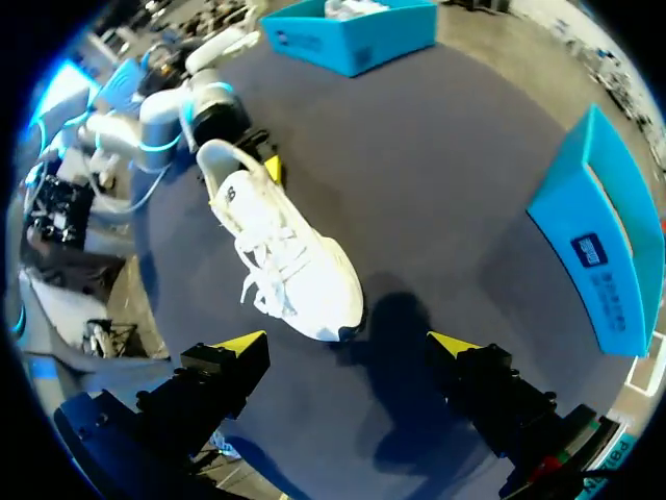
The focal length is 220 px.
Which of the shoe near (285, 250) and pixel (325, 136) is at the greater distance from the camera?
Pixel (325, 136) is further.
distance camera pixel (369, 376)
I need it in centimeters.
Pixel (369, 376) sits about 24.5 centimeters away.
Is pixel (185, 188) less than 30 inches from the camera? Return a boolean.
True
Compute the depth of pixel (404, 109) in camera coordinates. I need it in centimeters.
That's 30.7 centimeters.
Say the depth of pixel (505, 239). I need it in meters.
It's roughly 0.247 meters from the lens.
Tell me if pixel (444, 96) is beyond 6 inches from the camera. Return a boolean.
True
